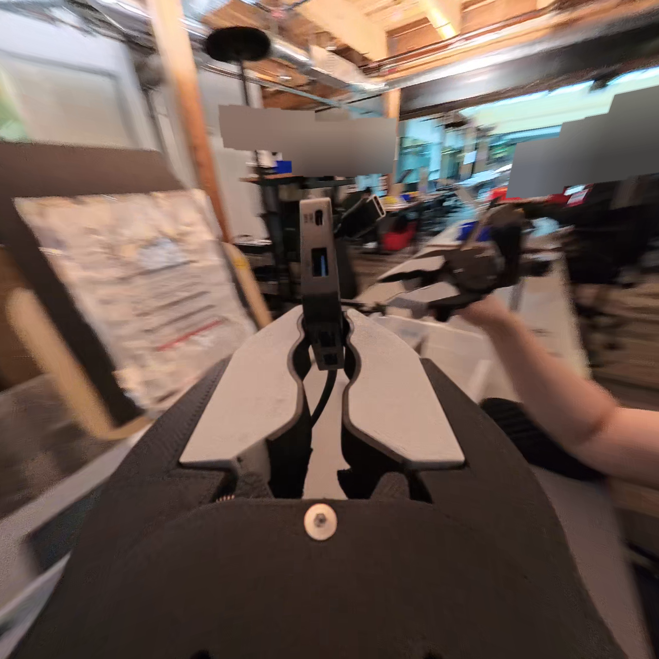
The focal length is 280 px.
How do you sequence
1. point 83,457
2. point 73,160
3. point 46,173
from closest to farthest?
point 46,173 → point 73,160 → point 83,457

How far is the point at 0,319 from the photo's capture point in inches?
72.73

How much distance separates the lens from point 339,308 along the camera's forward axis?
10.1 cm

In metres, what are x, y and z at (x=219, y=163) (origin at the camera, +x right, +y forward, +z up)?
(-1.871, 4.718, 2.826)

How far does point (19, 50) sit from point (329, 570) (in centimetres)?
442.2

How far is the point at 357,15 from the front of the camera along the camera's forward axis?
13.823 feet

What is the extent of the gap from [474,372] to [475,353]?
0.05m

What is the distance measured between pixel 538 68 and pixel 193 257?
6.49 meters

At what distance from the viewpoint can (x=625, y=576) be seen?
12.51 inches

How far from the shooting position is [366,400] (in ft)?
0.26

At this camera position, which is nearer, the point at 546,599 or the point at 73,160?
the point at 546,599

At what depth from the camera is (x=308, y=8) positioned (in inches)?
135.73

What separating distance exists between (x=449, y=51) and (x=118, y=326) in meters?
6.69

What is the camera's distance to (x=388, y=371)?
8.9 centimetres

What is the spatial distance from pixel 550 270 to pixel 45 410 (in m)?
2.98

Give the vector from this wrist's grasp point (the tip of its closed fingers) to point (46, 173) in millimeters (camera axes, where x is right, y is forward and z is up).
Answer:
(-394, 241, 209)

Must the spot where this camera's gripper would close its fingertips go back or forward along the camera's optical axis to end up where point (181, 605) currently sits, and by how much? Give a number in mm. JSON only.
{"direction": "back", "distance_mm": 103}

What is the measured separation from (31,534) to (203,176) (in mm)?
3036

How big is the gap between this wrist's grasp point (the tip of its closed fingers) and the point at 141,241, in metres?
0.42

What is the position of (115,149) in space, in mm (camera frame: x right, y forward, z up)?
(-370, 479, 312)

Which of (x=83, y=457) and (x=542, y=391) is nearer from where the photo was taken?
(x=542, y=391)

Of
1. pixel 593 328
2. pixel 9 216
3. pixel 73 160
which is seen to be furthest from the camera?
pixel 593 328

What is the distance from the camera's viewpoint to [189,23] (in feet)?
8.41

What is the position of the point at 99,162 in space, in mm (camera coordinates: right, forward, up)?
(-368, 442, 266)

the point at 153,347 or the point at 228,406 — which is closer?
the point at 228,406

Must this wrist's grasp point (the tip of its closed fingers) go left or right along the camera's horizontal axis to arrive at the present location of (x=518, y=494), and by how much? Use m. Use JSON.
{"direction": "right", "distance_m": 0.040}

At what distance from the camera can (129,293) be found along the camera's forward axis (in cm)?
40.7
